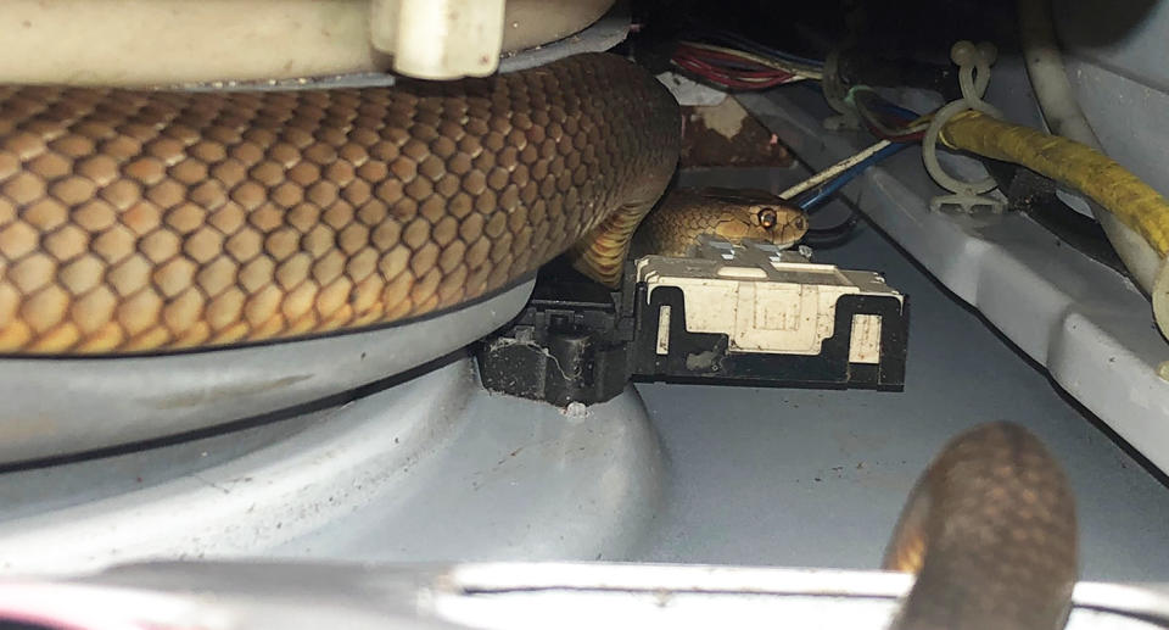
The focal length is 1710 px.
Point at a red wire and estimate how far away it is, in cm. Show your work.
Pixel: (732, 74)
Opposite edges: (674, 61), (788, 81)
Span in the image = √((788 − 674)² + (81 − 61)²) = 116 px
Real span ≈ 3.8 cm
Depth = focal length × real span / span in the image = 1710 × 3.8 / 116 = 56.0 cm
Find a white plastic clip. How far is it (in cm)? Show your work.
Pixel: (968, 101)
Opposite edges: (955, 205), (971, 43)
Span in the image = √((971 − 955)² + (205 − 43)²) = 163 px
Real span ≈ 4.2 cm
Depth = focal length × real span / span in the image = 1710 × 4.2 / 163 = 44.1 cm
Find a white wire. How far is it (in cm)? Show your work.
Pixel: (833, 171)
Opposite edges: (781, 198), (889, 141)
Span in the image = √((889 − 781)² + (198 − 141)²) = 122 px
Real span ≈ 3.5 cm
Depth = focal length × real span / span in the image = 1710 × 3.5 / 122 = 49.1 cm
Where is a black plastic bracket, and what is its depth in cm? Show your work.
Pixel: (626, 347)
Opposite edges: (480, 344), (904, 351)
Span in the image = √((904 − 480)² + (351 − 344)²) = 424 px
Real span ≈ 9.2 cm
Depth = focal length × real span / span in the image = 1710 × 9.2 / 424 = 37.1 cm
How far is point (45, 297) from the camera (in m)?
0.292
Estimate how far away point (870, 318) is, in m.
0.375
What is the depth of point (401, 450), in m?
0.339
